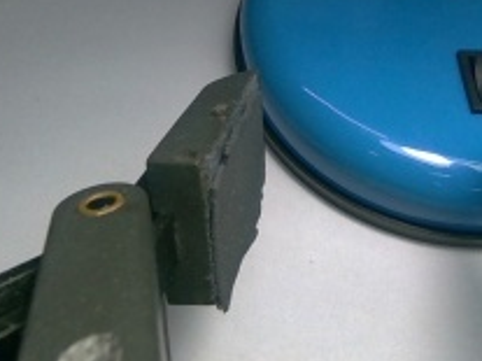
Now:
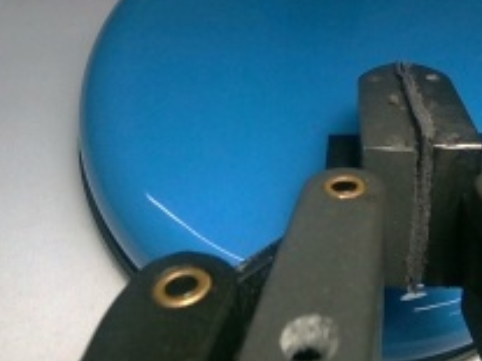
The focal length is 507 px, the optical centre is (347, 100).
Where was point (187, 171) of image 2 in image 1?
[330, 73]
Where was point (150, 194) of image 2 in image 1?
[307, 88]
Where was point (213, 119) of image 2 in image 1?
[348, 38]
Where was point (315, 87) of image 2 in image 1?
[429, 19]
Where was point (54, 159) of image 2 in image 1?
[212, 70]
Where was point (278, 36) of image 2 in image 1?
out of view
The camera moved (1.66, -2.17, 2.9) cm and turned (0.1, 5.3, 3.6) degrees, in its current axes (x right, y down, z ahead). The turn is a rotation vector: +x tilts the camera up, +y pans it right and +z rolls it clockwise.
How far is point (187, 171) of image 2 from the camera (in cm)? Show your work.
Match in image 1: (330, 73)
Lens distortion: small
Without the rotation = (330, 73) rotated by (-0.1, -5.3, -3.6) degrees = (281, 76)
Shift in y = 76 − 171 = -95 px
Pixels from centre = 76 − 100 = -24 px
Depth = (focal length × move down − pixels from centre × move ahead) / shift = (507 × (-2.17) − (-24) × 2.9) / (-95) = (-1100.19 − (-69.6)) / (-95) = -1030.59 / (-95) = 10.8 cm
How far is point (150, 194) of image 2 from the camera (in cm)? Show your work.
Match in image 1: (307, 88)
Lens distortion: small
Without the rotation = (307, 88) rotated by (-0.1, -5.3, -3.6) degrees = (259, 93)
Shift in x = 259 − 150 = 109 px
Pixels from centre = 259 − 347 = -88 px
Depth = (focal length × move right − pixels from centre × move ahead) / shift = (507 × 1.66 − (-88) × 2.9) / 109 = (841.62 − (-255.2)) / 109 = 1096.82 / 109 = 10.1 cm
